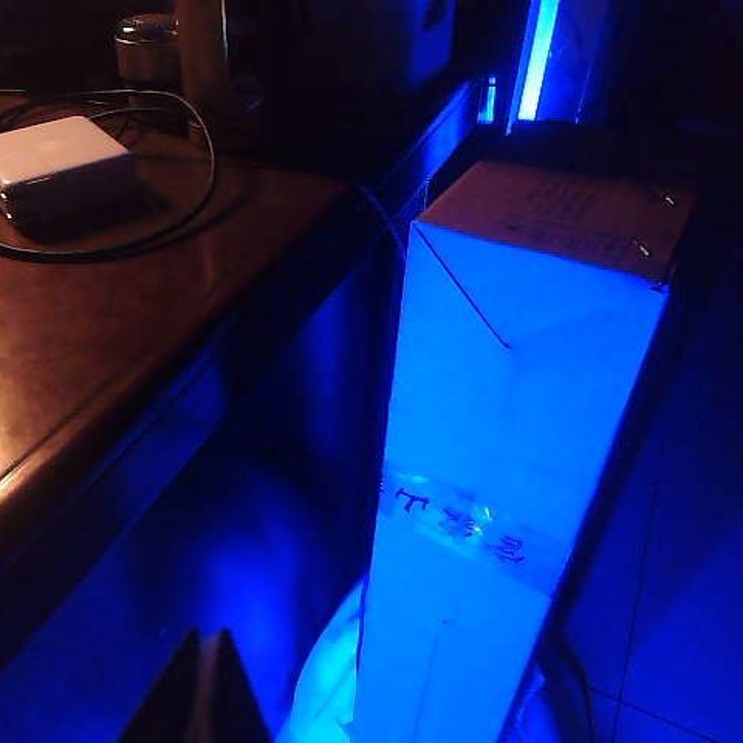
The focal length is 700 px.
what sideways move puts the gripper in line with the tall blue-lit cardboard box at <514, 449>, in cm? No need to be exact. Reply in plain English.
To line the gripper up with the tall blue-lit cardboard box at <514, 449>, it needs to move 13 cm to the right.
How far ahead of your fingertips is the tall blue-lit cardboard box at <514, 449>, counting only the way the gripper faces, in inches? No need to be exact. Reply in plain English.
The approach depth from the fingertips to the tall blue-lit cardboard box at <514, 449> is about 9 in.
